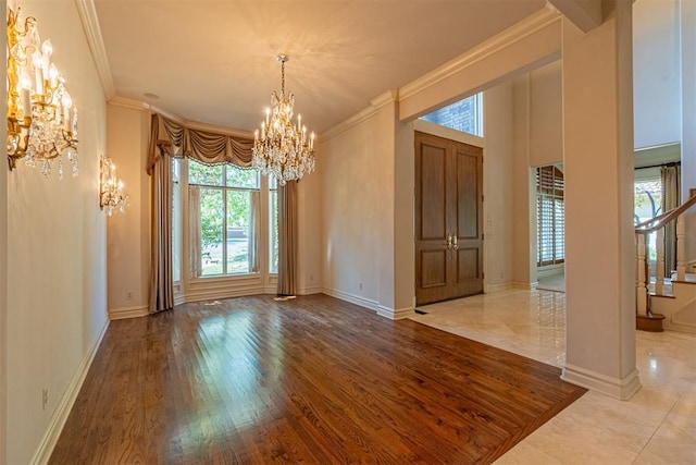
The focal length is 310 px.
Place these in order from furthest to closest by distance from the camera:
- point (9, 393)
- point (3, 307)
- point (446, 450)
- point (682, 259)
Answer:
point (682, 259)
point (446, 450)
point (9, 393)
point (3, 307)

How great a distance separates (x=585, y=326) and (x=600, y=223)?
31.7 inches

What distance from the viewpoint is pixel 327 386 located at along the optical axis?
2.53 metres

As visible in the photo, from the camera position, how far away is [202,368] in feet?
9.40

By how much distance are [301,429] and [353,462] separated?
430 millimetres

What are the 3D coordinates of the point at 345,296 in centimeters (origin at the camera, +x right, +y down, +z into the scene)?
(-5, 116, 567)

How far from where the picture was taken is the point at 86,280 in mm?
2961

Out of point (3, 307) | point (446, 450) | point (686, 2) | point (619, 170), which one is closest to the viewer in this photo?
point (3, 307)

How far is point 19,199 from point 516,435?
9.77ft

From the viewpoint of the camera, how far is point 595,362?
239 cm

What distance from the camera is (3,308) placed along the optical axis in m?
1.07

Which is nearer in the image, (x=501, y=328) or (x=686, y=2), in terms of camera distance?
(x=501, y=328)

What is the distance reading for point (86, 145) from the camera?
2.99m

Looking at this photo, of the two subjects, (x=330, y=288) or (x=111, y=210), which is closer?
(x=111, y=210)

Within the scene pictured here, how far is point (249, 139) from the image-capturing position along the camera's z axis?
6.02 metres

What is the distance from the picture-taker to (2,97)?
1075 millimetres

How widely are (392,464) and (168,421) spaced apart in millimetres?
1475

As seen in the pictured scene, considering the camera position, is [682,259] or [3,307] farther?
[682,259]

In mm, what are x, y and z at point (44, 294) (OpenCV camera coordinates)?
(-1817, 371, 1872)

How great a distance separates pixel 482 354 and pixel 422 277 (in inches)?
80.7

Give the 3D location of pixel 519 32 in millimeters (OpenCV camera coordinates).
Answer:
(1616, -1888, 2955)

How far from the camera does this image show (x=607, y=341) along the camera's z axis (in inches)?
91.8

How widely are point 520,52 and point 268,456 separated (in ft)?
12.6
